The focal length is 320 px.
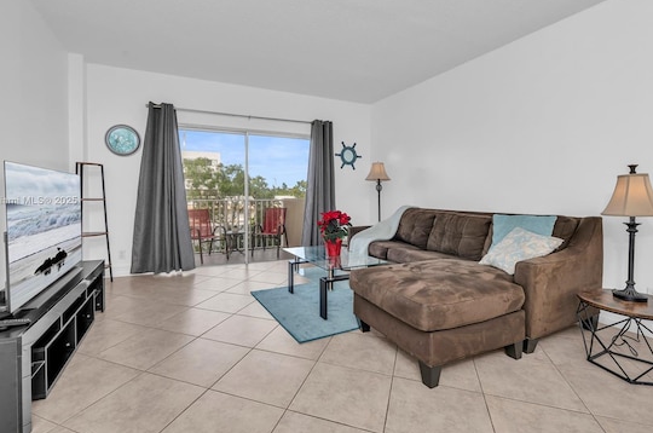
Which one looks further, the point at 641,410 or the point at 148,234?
the point at 148,234

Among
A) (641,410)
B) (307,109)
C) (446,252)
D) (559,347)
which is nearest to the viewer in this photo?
(641,410)

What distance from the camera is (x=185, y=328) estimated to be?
244cm

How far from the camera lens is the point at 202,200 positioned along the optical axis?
4716 mm

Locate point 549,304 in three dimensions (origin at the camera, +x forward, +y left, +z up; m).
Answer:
(2.15, -1.41, -0.55)

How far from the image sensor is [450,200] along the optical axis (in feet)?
13.3

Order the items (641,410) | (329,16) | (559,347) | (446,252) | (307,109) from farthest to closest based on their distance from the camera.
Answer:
1. (307,109)
2. (446,252)
3. (329,16)
4. (559,347)
5. (641,410)

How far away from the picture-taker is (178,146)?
392 centimetres

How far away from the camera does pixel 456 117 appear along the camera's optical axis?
3930 mm

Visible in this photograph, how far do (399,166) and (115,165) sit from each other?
12.6ft

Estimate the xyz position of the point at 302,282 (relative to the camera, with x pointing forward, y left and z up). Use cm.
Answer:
(371, 28, -75)

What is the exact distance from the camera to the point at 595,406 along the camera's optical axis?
65.0 inches

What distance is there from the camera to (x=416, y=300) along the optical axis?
179cm

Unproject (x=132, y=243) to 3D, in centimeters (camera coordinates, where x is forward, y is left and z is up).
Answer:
(386, 242, -33)

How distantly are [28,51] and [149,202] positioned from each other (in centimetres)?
187

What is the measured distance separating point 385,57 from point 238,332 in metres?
3.18

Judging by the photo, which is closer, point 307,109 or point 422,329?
point 422,329

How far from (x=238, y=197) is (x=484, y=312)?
3.65m

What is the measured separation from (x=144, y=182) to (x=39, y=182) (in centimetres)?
211

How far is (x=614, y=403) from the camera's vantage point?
5.53 ft

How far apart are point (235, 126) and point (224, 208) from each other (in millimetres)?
1289

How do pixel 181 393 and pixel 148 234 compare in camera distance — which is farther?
pixel 148 234

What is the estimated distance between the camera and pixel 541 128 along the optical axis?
121 inches
